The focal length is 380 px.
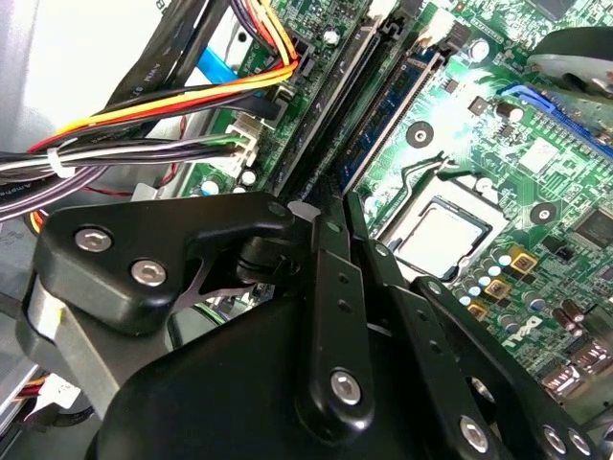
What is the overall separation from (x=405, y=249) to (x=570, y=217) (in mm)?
81

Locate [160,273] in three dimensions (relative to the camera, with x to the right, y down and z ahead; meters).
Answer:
(-0.028, 0.009, 0.074)

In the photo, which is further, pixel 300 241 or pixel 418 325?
pixel 300 241

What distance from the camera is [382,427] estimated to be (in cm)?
6.8

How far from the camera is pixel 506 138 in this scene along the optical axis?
0.542ft

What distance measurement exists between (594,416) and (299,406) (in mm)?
185

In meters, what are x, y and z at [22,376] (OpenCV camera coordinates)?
(-0.092, 0.048, 0.122)

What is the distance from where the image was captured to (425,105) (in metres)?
0.159

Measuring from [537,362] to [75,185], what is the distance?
10.28 inches

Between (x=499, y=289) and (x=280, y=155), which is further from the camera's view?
(x=499, y=289)

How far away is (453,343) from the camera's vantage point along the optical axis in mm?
109

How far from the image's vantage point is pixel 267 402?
6.4cm

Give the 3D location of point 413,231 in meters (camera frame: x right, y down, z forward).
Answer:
(0.052, 0.002, 0.182)

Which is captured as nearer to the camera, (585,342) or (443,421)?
(443,421)

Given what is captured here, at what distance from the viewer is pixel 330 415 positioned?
6.0 cm

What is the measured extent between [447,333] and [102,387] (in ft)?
0.296

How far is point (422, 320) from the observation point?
0.094 m

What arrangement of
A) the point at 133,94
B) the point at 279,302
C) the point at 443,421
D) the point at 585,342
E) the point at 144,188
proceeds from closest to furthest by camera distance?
the point at 443,421
the point at 279,302
the point at 133,94
the point at 144,188
the point at 585,342

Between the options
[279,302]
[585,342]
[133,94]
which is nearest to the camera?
[279,302]

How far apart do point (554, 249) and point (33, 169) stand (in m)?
0.224

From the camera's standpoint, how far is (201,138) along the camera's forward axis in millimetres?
131

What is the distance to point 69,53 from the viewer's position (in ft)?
0.551
